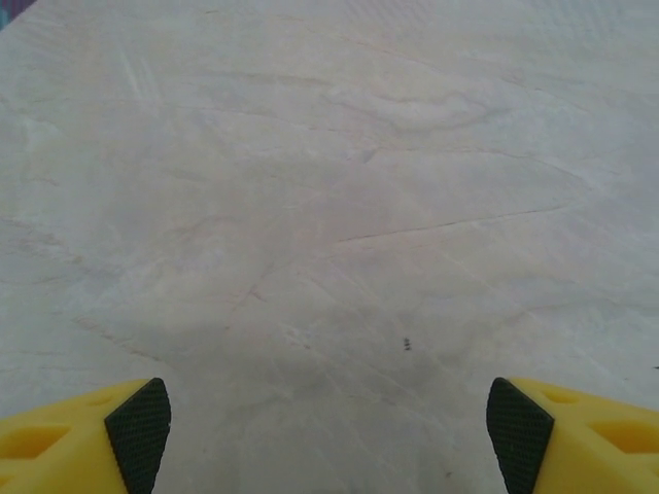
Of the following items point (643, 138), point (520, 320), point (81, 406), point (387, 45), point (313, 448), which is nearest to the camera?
point (81, 406)

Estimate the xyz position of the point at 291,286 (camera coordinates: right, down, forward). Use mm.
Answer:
(-12, 15, 155)

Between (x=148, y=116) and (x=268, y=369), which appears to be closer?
(x=268, y=369)

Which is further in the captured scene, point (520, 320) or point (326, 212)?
point (326, 212)

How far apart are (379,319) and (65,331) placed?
0.375ft

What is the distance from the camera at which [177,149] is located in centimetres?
19.9

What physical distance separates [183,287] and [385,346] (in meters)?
0.079

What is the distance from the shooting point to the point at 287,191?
18.3cm

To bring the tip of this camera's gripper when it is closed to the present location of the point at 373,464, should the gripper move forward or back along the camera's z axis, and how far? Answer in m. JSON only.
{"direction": "forward", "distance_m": 0.027}

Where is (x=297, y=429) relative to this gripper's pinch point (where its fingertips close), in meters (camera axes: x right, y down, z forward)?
(-0.009, 0.022, 0.033)

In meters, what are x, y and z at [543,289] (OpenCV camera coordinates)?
(0.083, 0.016, 0.153)

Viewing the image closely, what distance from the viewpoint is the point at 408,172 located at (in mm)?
189

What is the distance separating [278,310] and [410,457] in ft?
0.214

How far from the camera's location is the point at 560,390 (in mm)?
80

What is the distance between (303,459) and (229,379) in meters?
0.035

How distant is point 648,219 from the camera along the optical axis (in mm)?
171

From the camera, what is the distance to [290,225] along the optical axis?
6.75 inches

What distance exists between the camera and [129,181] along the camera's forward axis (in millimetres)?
188

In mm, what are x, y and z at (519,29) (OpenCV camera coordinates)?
(128, -144, 262)

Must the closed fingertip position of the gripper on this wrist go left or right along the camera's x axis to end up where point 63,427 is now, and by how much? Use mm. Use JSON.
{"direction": "left", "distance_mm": 45}

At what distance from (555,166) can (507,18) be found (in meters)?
0.142

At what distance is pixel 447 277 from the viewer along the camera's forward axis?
0.156 meters

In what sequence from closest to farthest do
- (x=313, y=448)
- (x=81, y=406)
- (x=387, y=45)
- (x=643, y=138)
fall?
1. (x=81, y=406)
2. (x=313, y=448)
3. (x=643, y=138)
4. (x=387, y=45)

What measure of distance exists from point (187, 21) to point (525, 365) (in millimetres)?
287

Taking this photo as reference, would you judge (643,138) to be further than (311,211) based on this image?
Yes

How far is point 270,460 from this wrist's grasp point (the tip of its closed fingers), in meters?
0.044

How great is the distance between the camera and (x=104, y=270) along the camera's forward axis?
6.30 inches
